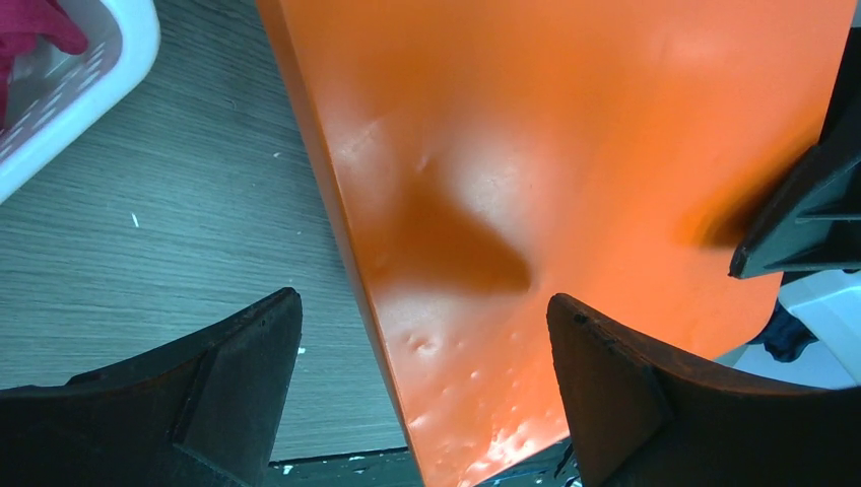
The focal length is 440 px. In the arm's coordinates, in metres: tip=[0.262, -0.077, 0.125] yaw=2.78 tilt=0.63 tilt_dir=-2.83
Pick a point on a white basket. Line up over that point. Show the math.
White basket: pixel (64, 111)
Spot straight below the gripper: (423, 298)
Error right in the picture ≈ -0.083 m
Error up in the picture ≈ 0.066 m
Picture right, in the arm's axes = (cos(yaw), sin(yaw)) = (cos(2.78), sin(2.78)) = (-0.935, 0.354)
Picture up, in the arm's axes = (-sin(yaw), cos(yaw)) = (-0.354, -0.935)
Move = error right × picture right + error up × picture up = -0.083 × (-0.935, 0.354) + 0.066 × (-0.354, -0.935) = (0.054, -0.091) m
New position = tip + move = (0.262, -0.077) + (0.054, -0.091) = (0.316, -0.168) m
Distance to move = √(0.054² + (-0.091)²) = 0.106 m
Lined up to begin with (within 0.02 m)? 0.106 ≥ 0.02, so no
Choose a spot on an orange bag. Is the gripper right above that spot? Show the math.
Orange bag: pixel (554, 141)
Spot straight below the gripper: (423, 298)
Error right in the picture ≈ 0.035 m
Error up in the picture ≈ 0.053 m
Picture right, in the arm's axes = (cos(yaw), sin(yaw)) = (cos(2.78), sin(2.78)) = (-0.935, 0.354)
Picture up, in the arm's axes = (-sin(yaw), cos(yaw)) = (-0.354, -0.935)
Move = error right × picture right + error up × picture up = 0.035 × (-0.935, 0.354) + 0.053 × (-0.354, -0.935) = (-0.051, -0.037) m
New position = tip + move = (0.262, -0.077) + (-0.051, -0.037) = (0.211, -0.114) m
Distance to move = √((-0.051)² + (-0.037)²) = 0.063 m
Lined up (within 0.02 m)? 0.063 ≥ 0.02, so no
